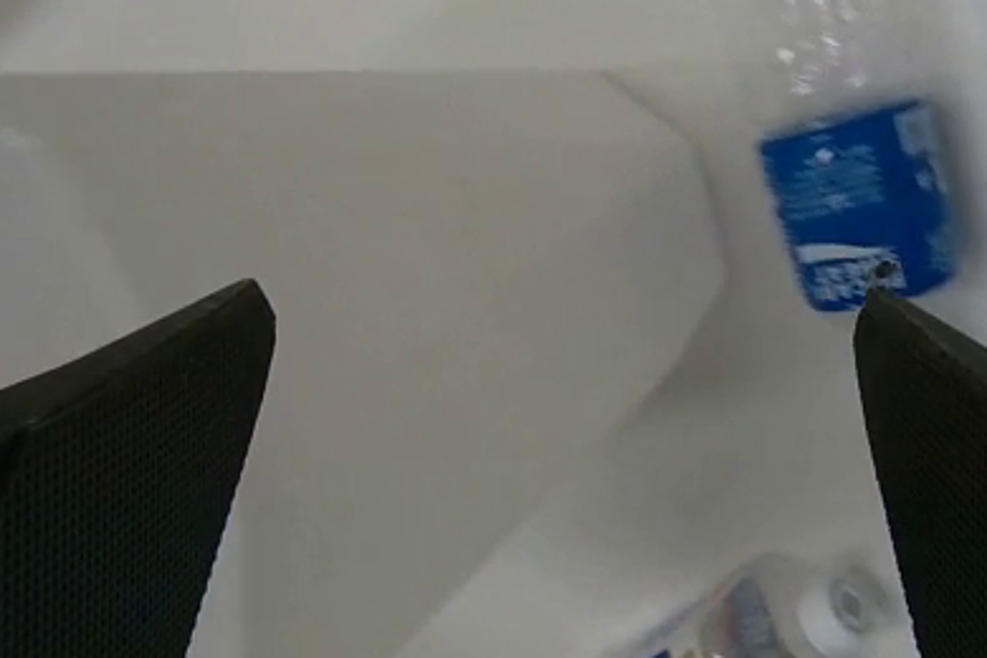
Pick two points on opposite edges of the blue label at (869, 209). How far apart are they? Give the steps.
True size ~ 5.8 cm
Opposite edges: (786, 232), (945, 189)
Size in the image = sqrt((945 - 786)**2 + (232 - 189)**2) = 165 px
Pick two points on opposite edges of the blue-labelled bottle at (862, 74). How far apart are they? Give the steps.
True size ~ 7.8 cm
Opposite edges: (753, 107), (933, 54)
Size in the image = sqrt((933 - 753)**2 + (107 - 54)**2) = 188 px
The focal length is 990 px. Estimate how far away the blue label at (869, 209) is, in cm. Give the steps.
Distance from the camera = focal length * true size / size in the image = 990 * 5.8 / 165 = 34.8 cm
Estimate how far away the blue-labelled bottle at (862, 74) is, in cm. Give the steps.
Distance from the camera = focal length * true size / size in the image = 990 * 7.8 / 188 = 41.1 cm
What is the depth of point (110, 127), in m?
0.240
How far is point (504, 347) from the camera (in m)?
0.314
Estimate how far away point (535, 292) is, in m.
0.331
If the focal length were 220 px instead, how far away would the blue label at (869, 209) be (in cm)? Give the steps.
Distance from the camera = focal length * true size / size in the image = 220 * 5.8 / 165 = 7.7 cm
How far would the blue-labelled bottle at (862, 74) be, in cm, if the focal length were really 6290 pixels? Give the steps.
Distance from the camera = focal length * true size / size in the image = 6290 * 7.8 / 188 = 261.0 cm
